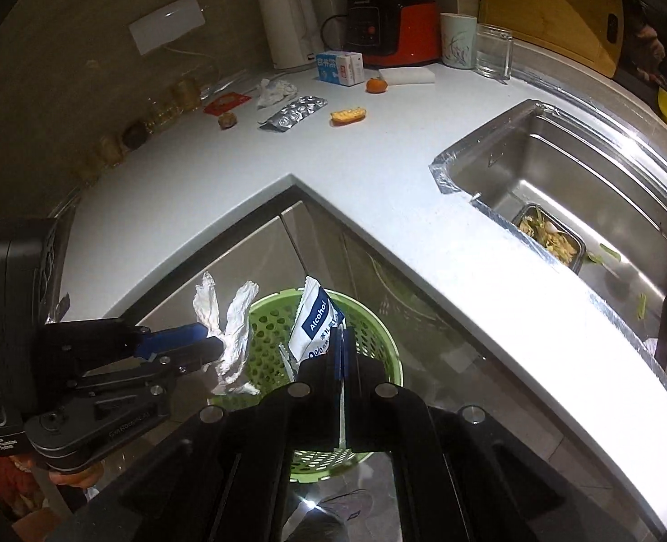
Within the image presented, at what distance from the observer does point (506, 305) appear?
179mm

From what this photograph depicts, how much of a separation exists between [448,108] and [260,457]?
46.0 centimetres

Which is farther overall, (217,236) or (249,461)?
(217,236)

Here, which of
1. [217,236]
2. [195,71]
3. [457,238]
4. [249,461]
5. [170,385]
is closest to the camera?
[249,461]

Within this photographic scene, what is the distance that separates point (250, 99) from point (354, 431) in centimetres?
64.3

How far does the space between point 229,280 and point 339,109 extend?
0.310 meters

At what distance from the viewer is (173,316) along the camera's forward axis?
334 mm

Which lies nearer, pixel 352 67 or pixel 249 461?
pixel 249 461

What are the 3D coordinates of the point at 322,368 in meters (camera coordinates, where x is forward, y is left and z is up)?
(0.098, 0.004, -0.036)

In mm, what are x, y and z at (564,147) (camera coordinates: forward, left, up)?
(362, -451, 240)

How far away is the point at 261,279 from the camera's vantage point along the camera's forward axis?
16.06 inches

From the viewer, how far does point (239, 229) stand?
1.065ft

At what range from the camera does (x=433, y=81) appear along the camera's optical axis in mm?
416

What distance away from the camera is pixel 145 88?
19.26 inches

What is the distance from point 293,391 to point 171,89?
2.634 feet

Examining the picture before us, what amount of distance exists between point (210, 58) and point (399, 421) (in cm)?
87.2

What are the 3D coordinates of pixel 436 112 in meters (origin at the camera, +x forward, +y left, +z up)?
(0.346, -0.153, 0.237)

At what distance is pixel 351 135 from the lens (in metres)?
0.334

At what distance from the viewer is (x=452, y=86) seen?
1.322 ft

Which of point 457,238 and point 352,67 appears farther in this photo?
point 352,67

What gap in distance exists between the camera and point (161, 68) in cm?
47.8

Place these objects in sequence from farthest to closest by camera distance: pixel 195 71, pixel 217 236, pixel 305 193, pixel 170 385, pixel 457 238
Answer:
pixel 195 71 → pixel 305 193 → pixel 217 236 → pixel 457 238 → pixel 170 385

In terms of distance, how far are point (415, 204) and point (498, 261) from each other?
9.3 centimetres
